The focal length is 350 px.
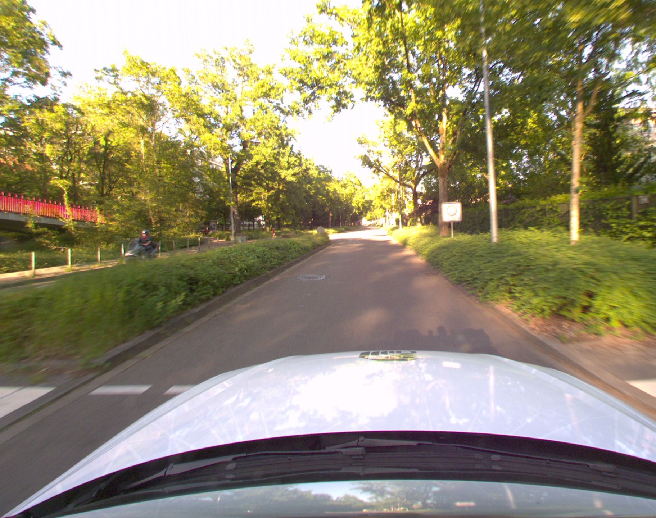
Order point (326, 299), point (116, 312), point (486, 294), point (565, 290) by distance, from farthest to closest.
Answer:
point (326, 299)
point (486, 294)
point (116, 312)
point (565, 290)

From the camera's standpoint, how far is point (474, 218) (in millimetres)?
23989

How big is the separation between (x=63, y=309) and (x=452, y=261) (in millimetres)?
7052

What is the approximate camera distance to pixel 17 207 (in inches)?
985

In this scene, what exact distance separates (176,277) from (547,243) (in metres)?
6.14

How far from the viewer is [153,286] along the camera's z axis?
5824 mm

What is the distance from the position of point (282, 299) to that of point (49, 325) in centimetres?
363

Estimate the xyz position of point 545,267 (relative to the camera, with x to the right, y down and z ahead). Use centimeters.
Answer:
(323, 15, 477)

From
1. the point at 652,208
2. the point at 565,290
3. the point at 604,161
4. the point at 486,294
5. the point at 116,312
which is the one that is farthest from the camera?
the point at 604,161

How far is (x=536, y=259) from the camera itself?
5.08 m

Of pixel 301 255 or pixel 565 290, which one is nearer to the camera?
pixel 565 290

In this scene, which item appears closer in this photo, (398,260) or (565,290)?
(565,290)

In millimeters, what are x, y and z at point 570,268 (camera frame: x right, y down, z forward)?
(3359, 149, 4420)

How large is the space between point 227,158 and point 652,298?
116ft

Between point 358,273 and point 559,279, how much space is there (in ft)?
22.0

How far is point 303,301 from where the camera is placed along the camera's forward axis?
7279 mm

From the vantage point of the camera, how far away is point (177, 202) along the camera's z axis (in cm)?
2785

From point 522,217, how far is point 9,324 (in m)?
17.3

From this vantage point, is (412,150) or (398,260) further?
(412,150)

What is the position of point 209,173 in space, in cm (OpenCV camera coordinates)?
(-887, -656, 2796)

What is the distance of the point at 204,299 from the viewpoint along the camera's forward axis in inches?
270

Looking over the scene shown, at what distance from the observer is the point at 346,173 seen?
62992 mm

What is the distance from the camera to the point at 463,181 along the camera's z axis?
104 ft
